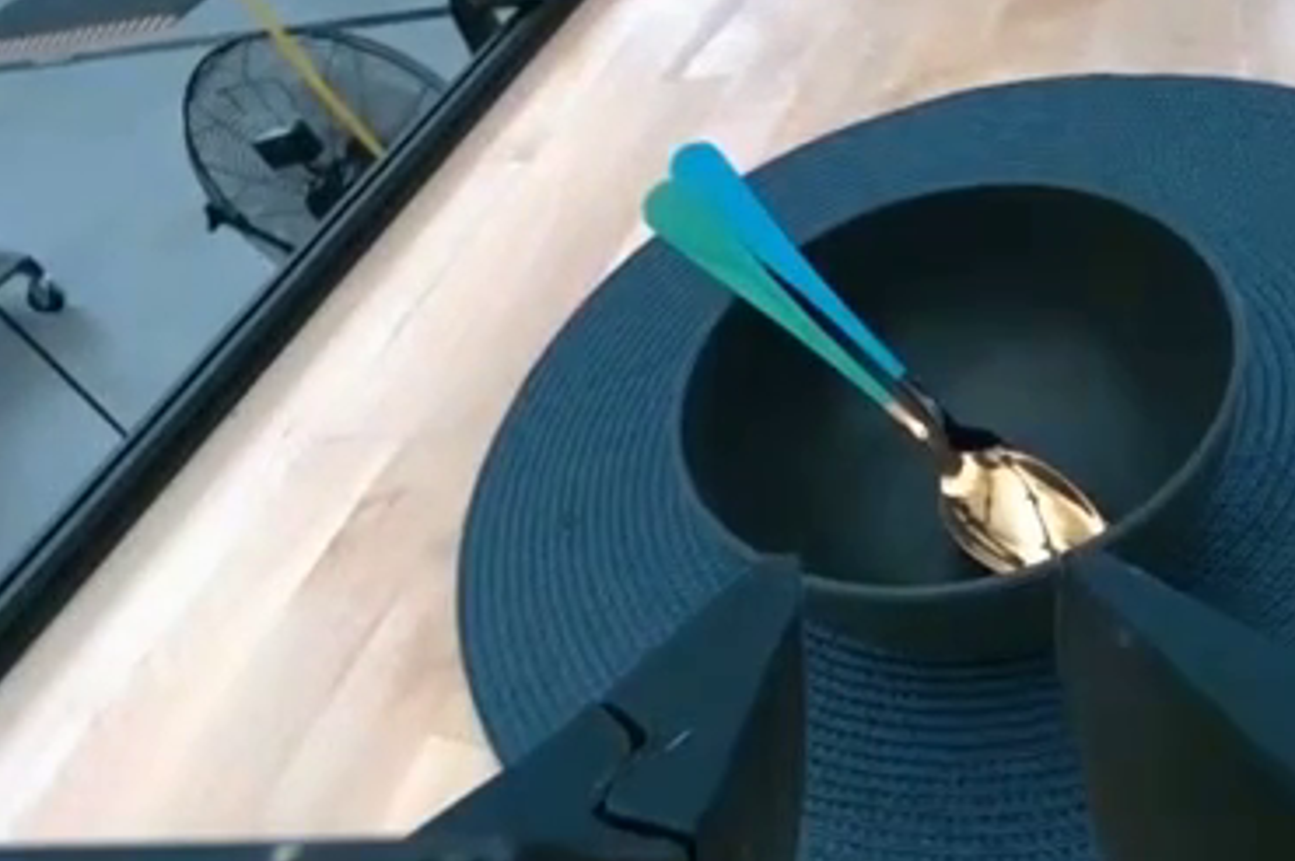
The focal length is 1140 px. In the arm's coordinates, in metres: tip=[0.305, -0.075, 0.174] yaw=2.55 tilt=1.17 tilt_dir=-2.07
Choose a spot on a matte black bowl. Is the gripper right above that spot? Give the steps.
Matte black bowl: at (957, 418)
Going straight down, the gripper lands: below the picture
Offset right in the picture: about -0.004 m
Offset up in the picture: about 0.182 m
Picture right, in the arm's axes = (cos(yaw), sin(yaw)) = (cos(2.55), sin(2.55)) = (-0.830, 0.558)
Picture up, in the arm's axes = (-sin(yaw), cos(yaw)) = (-0.558, -0.830)
Move = offset right * picture right + offset up * picture up = -0.004 * (-0.830, 0.558) + 0.182 * (-0.558, -0.830) = (-0.098, -0.153) m
Target = tip + move = (0.305, -0.075) + (-0.098, -0.153) = (0.207, -0.228) m
Distance to move = sqrt((-0.098)^2 + (-0.153)^2) = 0.182 m
Lined up (within 0.02 m)? 0.182 >= 0.02, so no
